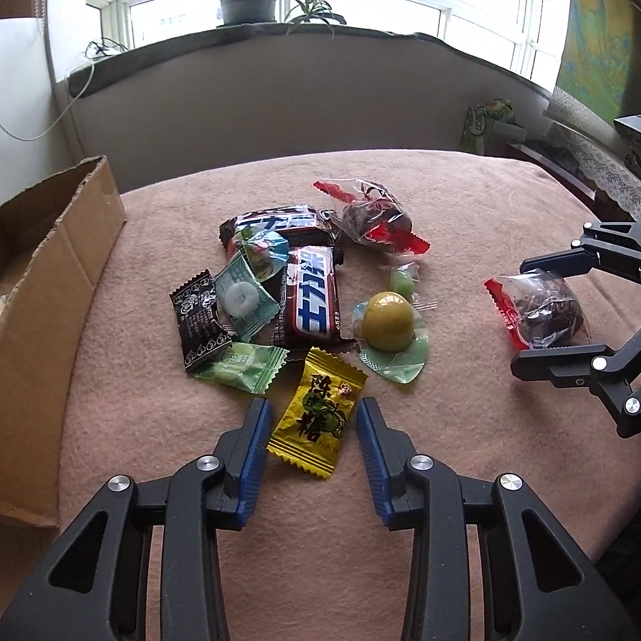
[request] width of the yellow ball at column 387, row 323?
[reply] 2.5 cm
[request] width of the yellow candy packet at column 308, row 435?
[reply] 2.4 cm
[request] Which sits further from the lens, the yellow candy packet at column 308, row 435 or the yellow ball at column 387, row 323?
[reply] the yellow ball
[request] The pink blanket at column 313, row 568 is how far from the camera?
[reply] 8.6 cm
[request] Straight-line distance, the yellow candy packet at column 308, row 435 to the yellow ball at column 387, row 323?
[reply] 6.2 cm
